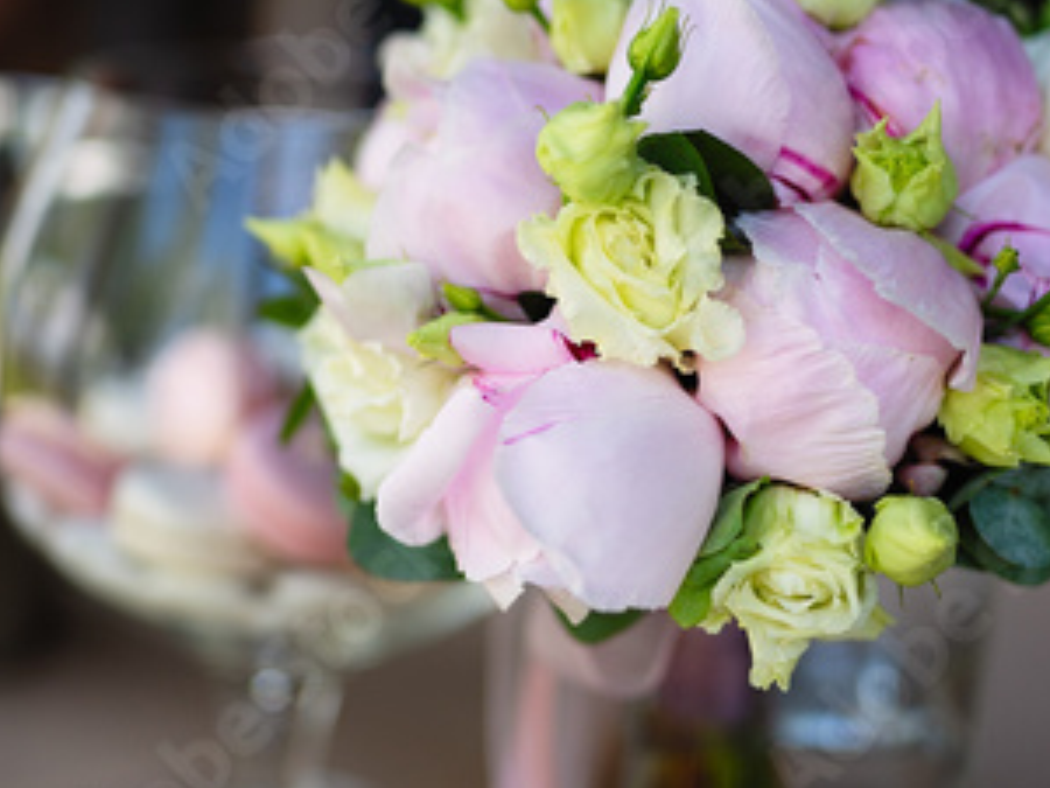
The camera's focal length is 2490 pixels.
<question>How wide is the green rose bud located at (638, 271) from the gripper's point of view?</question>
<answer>It measures about 5.2 cm.</answer>
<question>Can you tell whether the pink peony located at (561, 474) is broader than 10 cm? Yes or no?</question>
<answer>no</answer>
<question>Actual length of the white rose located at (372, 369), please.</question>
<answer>5.6 cm, roughly.</answer>
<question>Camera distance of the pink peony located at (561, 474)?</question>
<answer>I'd say 53.2 cm.</answer>
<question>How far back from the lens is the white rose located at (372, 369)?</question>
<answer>I'd say 60.8 cm.</answer>
